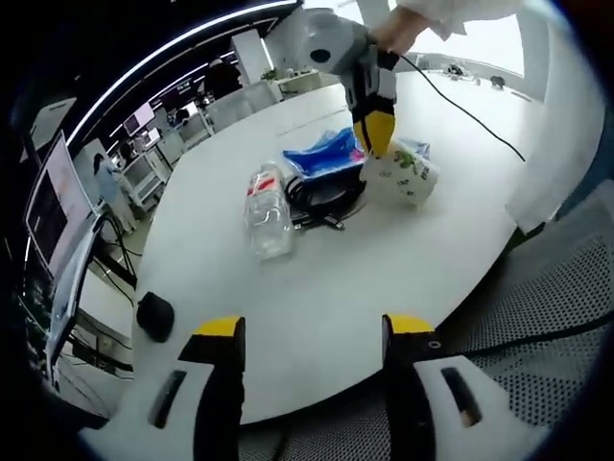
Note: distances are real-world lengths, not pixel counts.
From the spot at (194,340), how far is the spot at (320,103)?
33.2 inches
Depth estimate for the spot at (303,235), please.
9.9 inches
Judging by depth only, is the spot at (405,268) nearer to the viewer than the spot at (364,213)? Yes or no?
yes
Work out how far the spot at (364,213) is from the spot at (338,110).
19.2 inches
